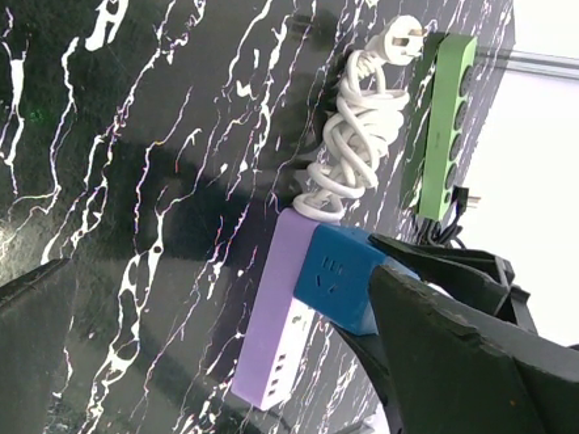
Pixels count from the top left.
Looking at the white plug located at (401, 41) and the purple power strip, the one lying farther from the gripper's fingertips is the white plug.
Along the image's vertical axis, the blue socket block located at (339, 264) is displaced from the white plug in this direction: down.
In image coordinates, the gripper lies on the following side of the blue socket block located at (339, 264): left.
